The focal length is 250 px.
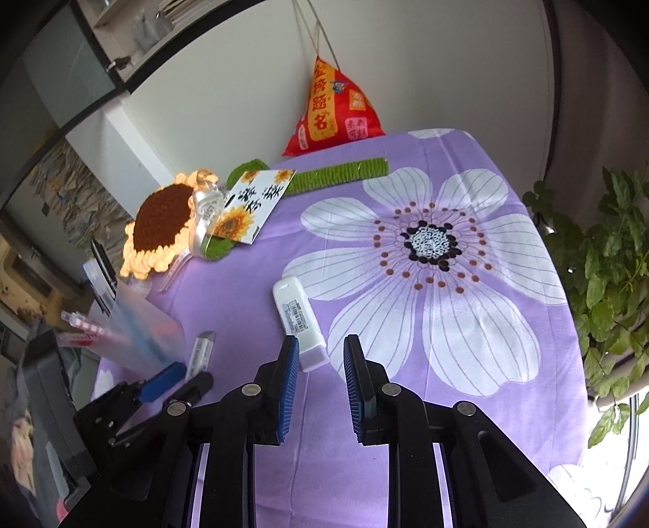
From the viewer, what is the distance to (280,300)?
0.195m

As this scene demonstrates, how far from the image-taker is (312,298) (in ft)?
0.682

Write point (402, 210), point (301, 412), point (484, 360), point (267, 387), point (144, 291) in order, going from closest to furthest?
point (267, 387), point (484, 360), point (301, 412), point (402, 210), point (144, 291)

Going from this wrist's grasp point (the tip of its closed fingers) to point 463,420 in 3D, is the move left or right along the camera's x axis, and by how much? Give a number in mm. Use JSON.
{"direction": "right", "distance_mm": 41}

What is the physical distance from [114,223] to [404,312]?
4.007ft

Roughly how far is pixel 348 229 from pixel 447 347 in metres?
0.141

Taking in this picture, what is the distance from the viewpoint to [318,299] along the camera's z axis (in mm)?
206

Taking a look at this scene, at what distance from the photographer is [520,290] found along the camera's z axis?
0.475ft

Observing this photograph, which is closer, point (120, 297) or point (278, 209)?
point (120, 297)

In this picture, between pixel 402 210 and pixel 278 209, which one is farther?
pixel 278 209

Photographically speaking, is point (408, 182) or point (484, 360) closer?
point (484, 360)

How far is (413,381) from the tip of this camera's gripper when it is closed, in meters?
0.067

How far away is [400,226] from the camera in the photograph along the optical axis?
0.705 ft

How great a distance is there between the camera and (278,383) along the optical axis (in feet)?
0.274

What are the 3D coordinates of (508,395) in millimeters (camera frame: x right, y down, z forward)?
(118, 74, 113)

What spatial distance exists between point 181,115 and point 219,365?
0.603 meters

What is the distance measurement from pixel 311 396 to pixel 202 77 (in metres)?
0.631

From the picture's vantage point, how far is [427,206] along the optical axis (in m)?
0.218

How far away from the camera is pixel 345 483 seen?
118 millimetres

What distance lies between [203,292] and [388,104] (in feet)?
1.676

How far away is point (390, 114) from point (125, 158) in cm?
69.7

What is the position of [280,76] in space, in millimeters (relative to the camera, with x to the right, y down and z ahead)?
(-88, -421, 395)

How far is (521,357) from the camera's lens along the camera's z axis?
121 millimetres

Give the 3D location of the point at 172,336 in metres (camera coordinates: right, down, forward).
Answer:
(-0.150, 0.059, 0.214)

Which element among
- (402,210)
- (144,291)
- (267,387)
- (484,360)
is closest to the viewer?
(267,387)

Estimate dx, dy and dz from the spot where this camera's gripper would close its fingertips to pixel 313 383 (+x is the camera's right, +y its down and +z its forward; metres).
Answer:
(-0.007, 0.039, 0.037)

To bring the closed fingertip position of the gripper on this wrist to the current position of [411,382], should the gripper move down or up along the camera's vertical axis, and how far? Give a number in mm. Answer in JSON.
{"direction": "down", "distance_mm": 31}
